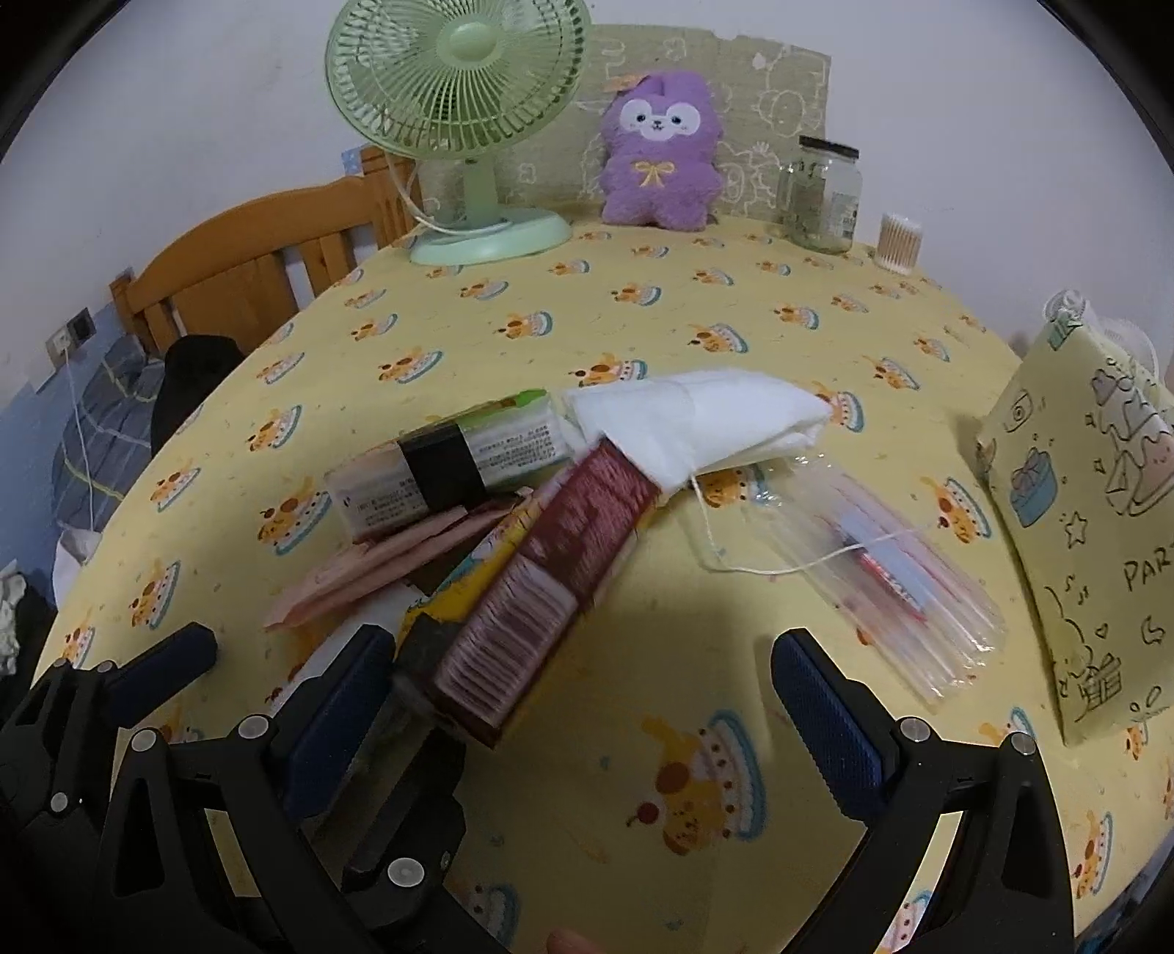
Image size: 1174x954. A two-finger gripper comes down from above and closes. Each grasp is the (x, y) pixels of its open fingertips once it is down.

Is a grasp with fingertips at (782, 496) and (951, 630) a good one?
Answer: No

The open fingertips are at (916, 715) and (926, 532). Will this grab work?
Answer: No

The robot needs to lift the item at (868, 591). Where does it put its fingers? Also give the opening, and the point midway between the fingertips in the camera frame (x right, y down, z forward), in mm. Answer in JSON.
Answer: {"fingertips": [[857, 488], [897, 656]], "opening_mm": 73, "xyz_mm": [105, 21, 136]}

